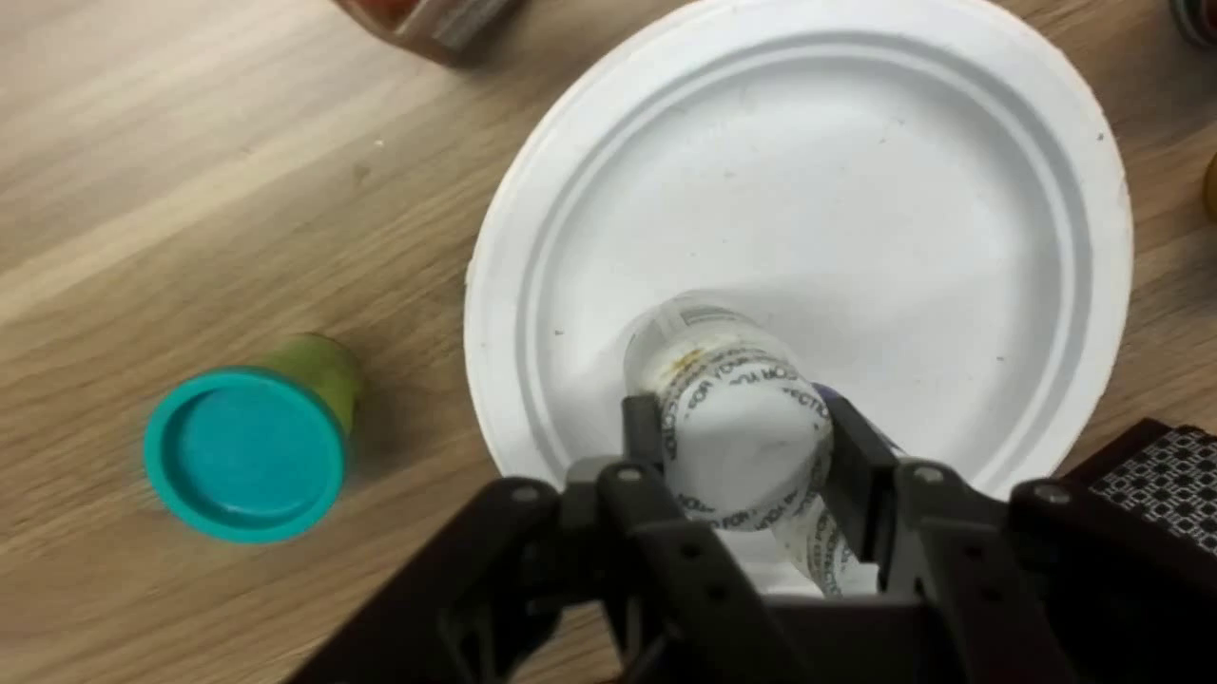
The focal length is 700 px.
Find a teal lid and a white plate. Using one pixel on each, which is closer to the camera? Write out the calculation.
Teal lid: pixel (242, 438), depth: about 18.8 cm
White plate: pixel (839, 160), depth: about 22.6 cm
Depths: 18.8 < 22.6
Closer: teal lid
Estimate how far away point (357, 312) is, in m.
0.232
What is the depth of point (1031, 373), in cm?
24.4
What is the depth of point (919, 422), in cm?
26.0
